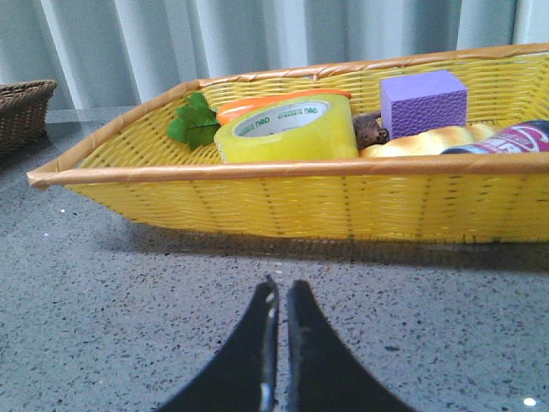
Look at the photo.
[request] please estimate depth for the spot at 158,38
1: 64.0 inches 2: 41.7 inches 3: 27.1 inches
[reply] 3
[request] What distance separates the spot at 509,379 from the camera?
1: 7.0 inches 2: 4.2 inches
[reply] 1
[request] Quick one: depth of the spot at 19,248?
1: 12.8 inches 2: 29.1 inches 3: 19.3 inches
[reply] 1
[request] Please determine how far apart the spot at 19,248 and the spot at 509,379 are.
1: 18.9 inches 2: 9.1 inches 3: 13.1 inches
[reply] 3
[request] Estimate depth: the spot at 209,115.
1: 37.7 inches 2: 18.2 inches
[reply] 2
[request] Would you say the spot at 341,106 or the spot at 395,267 is farther from the camera?
1: the spot at 395,267 2: the spot at 341,106
[reply] 2
[request] Need depth of the spot at 356,370 from the camera.
1: 2.8 inches 2: 6.1 inches
[reply] 1
[request] Say how far the spot at 395,267 is from the spot at 356,370.
1: 7.4 inches 2: 12.2 inches
[reply] 1
